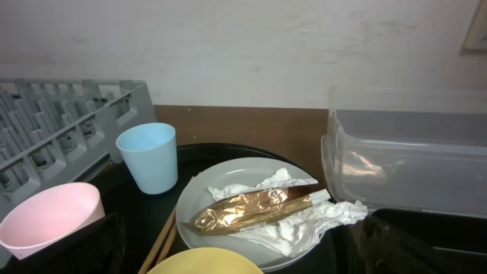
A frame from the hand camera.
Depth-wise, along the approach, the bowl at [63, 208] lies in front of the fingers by 12.3 cm.
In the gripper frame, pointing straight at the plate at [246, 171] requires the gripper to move down.
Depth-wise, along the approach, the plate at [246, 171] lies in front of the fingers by 25.4 cm.
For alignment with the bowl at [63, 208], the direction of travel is left.
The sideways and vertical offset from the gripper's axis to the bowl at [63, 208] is 18.2 cm to the left and 9.9 cm down.
